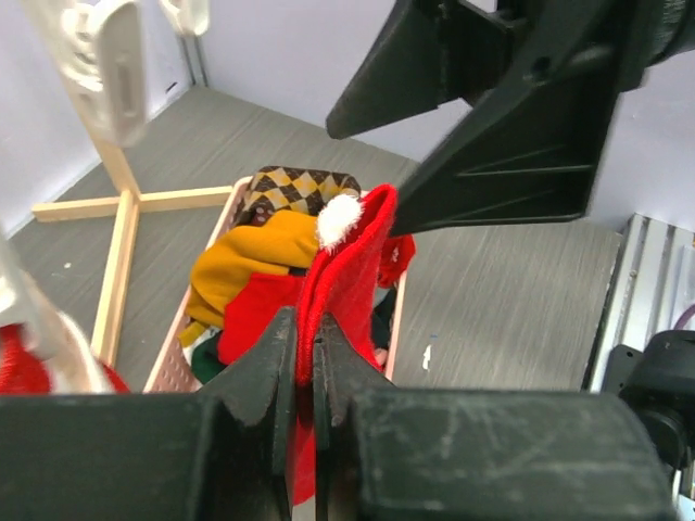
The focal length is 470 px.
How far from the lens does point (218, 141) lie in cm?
71.6

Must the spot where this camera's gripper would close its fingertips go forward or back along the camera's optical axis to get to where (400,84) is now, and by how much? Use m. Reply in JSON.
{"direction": "forward", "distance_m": 0.099}

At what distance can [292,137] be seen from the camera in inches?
28.61

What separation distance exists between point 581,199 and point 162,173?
616 millimetres

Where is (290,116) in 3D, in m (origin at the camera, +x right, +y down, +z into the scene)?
(-0.093, -0.233, 0.754)

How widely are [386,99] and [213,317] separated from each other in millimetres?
270

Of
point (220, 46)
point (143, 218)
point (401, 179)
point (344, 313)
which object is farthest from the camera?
point (220, 46)

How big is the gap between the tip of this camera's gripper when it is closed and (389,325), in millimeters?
312

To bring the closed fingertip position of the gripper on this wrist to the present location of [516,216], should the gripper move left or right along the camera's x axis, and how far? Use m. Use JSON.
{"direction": "right", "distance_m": 0.082}

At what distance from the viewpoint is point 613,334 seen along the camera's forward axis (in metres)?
0.538

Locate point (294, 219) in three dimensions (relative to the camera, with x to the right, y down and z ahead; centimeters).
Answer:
(-5.3, -4.0, 46.5)

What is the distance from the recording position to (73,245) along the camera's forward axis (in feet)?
1.935

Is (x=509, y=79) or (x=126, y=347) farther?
(x=126, y=347)

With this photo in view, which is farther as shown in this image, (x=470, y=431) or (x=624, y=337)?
(x=624, y=337)

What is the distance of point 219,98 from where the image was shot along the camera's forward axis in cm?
78.1

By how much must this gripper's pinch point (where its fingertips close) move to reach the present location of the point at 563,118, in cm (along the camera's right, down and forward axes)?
(9.1, -6.9, 2.4)

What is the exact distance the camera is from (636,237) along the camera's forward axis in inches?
24.51

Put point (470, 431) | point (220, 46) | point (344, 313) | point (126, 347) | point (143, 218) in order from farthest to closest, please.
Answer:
point (220, 46)
point (143, 218)
point (126, 347)
point (344, 313)
point (470, 431)

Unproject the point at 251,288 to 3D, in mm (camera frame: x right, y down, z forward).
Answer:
(-90, 26, 429)

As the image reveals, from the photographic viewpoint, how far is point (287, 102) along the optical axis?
771 mm

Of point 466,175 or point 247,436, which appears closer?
point 247,436

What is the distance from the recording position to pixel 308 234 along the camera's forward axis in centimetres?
44.6

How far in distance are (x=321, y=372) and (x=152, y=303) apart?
50.7cm

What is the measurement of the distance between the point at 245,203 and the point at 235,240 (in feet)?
0.315

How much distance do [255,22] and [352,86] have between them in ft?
1.766

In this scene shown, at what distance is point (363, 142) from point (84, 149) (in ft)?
1.380

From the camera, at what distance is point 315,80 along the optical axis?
2.349 ft
